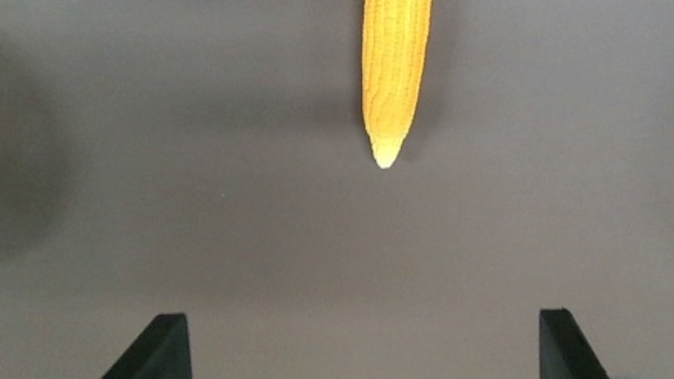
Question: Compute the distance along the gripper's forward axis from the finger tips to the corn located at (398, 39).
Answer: 288 mm.

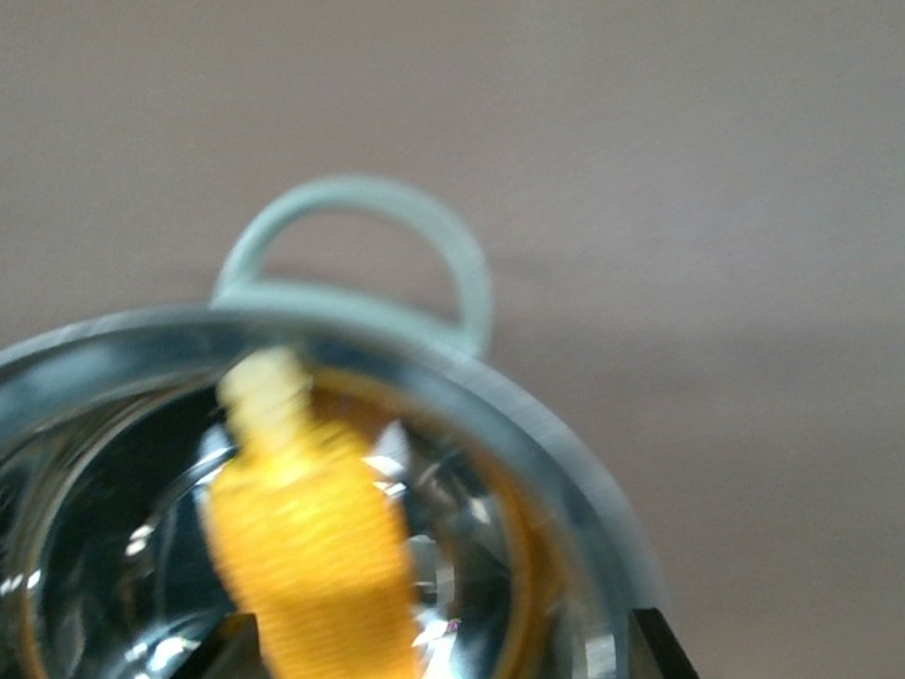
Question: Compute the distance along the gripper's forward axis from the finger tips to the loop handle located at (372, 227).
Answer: 133 mm.

